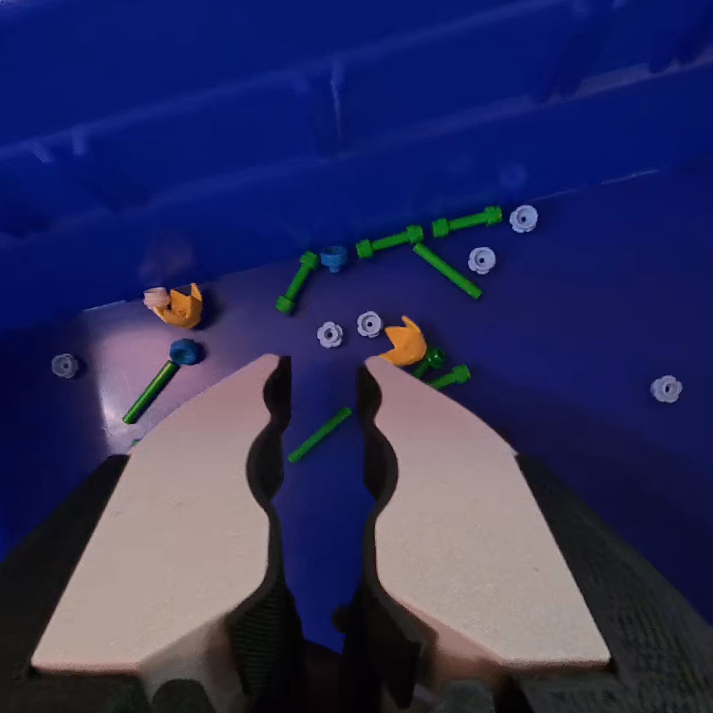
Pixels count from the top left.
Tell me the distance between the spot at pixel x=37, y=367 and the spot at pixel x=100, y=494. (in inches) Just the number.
4.3

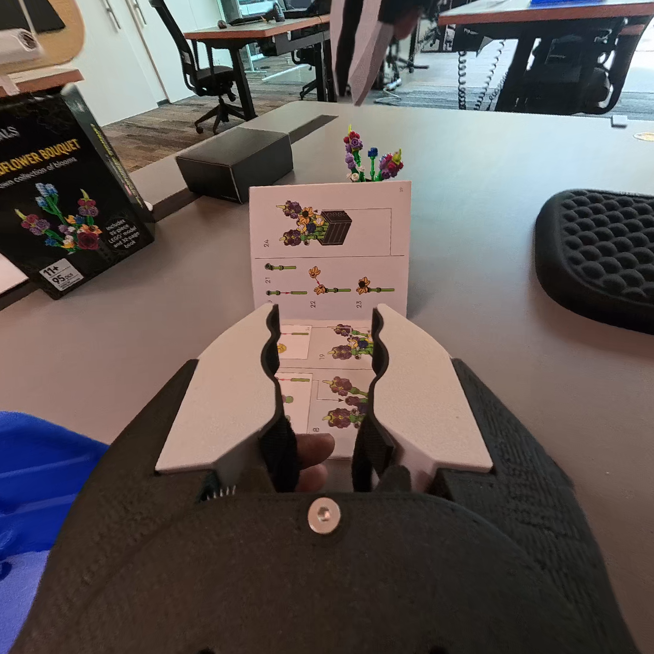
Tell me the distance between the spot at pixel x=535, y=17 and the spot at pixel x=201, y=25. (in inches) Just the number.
197.3

